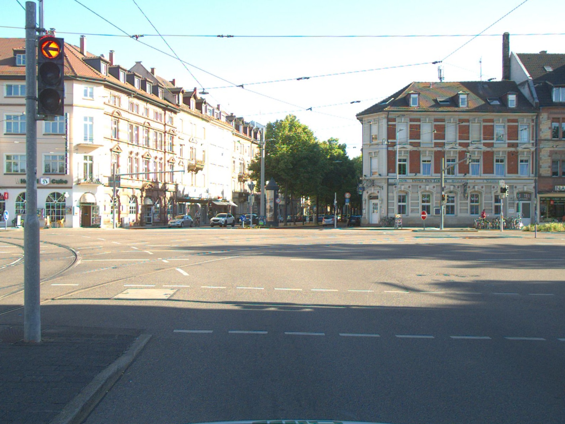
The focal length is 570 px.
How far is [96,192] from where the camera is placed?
5785 cm

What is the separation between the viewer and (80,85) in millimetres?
56769

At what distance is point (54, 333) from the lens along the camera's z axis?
6.74m

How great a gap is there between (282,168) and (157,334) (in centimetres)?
5987

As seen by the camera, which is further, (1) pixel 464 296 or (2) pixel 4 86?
(2) pixel 4 86

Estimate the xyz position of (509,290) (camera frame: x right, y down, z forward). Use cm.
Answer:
(439, 146, 1119)

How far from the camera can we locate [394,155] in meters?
58.2

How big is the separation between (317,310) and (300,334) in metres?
1.61

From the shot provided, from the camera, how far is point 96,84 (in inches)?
2277

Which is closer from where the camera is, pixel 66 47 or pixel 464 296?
pixel 66 47

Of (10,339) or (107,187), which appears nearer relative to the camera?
(10,339)

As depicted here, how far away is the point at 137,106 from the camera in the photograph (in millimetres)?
66206

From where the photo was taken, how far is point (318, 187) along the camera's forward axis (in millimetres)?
79862

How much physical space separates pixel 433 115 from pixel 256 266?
4792cm

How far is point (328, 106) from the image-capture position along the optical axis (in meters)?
23.5

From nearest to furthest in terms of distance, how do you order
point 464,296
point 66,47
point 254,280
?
point 66,47, point 464,296, point 254,280

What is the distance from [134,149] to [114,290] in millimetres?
57504

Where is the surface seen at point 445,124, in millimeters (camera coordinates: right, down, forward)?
(16535, -8458, 58449)

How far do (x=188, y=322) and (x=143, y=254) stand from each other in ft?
35.3

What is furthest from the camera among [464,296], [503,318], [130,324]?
[464,296]

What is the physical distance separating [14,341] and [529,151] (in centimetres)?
6016

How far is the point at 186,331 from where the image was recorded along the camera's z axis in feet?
23.1

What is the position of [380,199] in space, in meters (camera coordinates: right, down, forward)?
(9.91, -1.16, 58.19)
